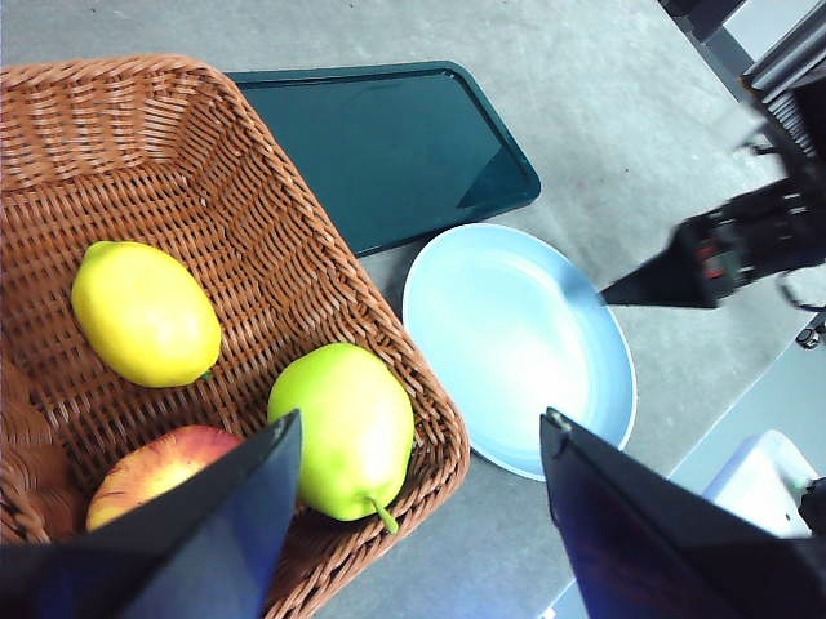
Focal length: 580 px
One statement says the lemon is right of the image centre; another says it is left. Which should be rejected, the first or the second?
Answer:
the first
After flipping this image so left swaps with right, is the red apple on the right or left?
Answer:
right
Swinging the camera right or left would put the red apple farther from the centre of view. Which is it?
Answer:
right
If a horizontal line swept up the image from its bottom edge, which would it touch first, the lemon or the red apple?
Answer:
the red apple
